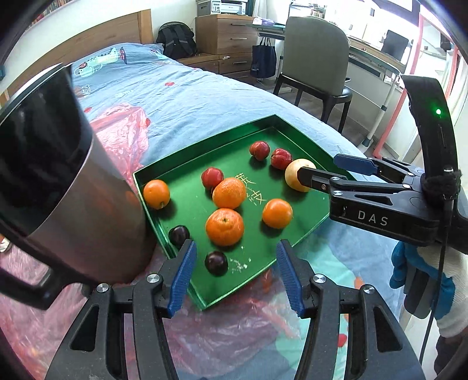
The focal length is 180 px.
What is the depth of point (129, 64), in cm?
74.7
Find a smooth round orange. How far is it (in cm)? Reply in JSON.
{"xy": [225, 224], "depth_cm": 19.6}
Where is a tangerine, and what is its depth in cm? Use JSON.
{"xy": [230, 193], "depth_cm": 22.3}
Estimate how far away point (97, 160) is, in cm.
11.5
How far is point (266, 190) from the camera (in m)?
0.269
